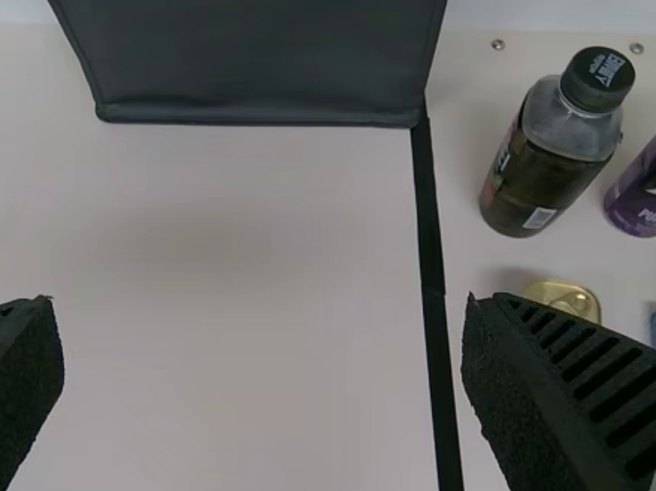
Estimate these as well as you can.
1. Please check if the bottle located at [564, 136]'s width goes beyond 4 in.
no
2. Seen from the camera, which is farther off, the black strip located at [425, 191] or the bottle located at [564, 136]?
the black strip
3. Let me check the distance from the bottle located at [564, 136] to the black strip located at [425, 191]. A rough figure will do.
around 6 in
